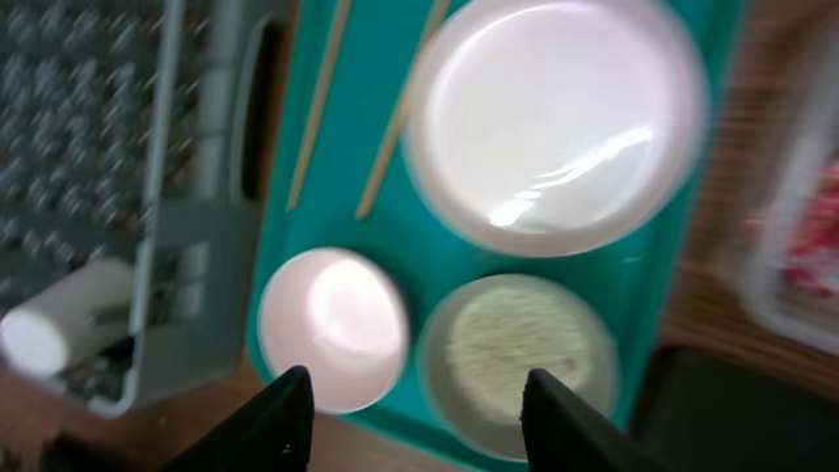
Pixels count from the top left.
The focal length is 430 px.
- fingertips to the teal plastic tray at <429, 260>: 236 millimeters
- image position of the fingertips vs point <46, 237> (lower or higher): lower
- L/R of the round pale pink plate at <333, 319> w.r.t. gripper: left
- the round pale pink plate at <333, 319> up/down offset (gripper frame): 130 millimeters down
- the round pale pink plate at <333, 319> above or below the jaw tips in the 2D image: above
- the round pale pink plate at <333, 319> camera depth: 337 millimeters
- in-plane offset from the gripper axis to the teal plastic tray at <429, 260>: 9 millimeters right, 84 millimeters down
